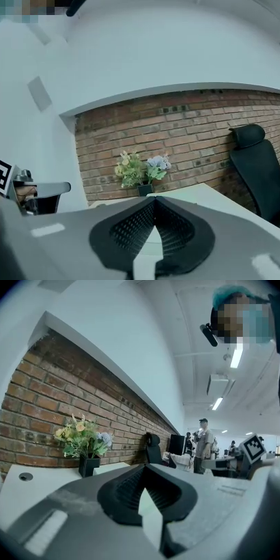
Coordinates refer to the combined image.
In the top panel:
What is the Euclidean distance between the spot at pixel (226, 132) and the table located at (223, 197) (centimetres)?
49.9
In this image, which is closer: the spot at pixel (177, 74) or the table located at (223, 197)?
table located at (223, 197)
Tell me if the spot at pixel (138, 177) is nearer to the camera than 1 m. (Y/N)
Y
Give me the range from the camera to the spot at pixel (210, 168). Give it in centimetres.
60.3
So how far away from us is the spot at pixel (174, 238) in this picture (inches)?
2.3
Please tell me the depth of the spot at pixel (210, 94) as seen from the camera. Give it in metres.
0.671
